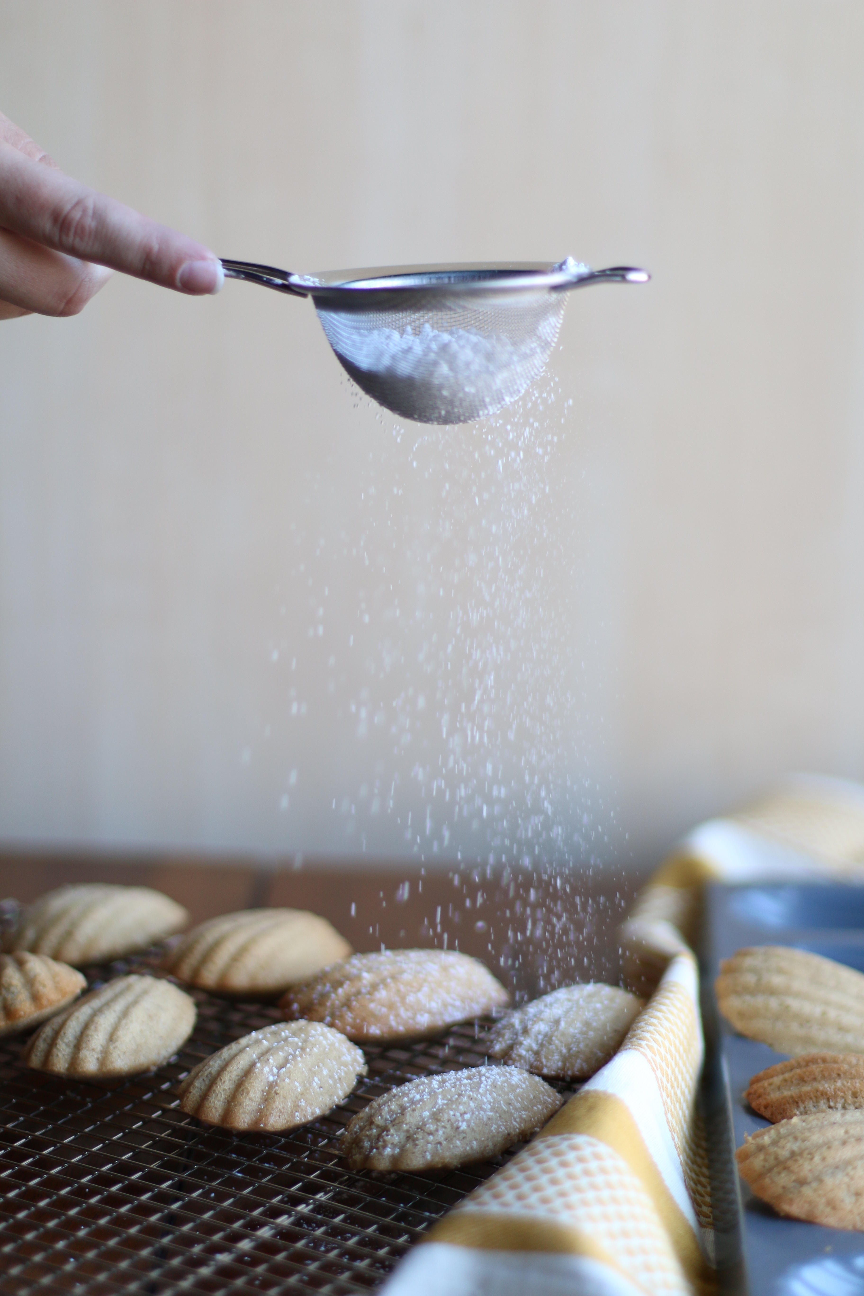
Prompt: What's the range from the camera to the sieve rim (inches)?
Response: ~19.3 in

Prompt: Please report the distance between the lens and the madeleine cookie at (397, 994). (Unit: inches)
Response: ~19.0 in

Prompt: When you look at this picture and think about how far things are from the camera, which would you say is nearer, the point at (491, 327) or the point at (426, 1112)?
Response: the point at (426, 1112)

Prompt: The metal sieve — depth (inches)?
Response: ~18.9 in

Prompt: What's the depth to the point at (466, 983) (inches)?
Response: ~19.4 in

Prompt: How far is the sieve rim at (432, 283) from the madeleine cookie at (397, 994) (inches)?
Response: ~8.6 in

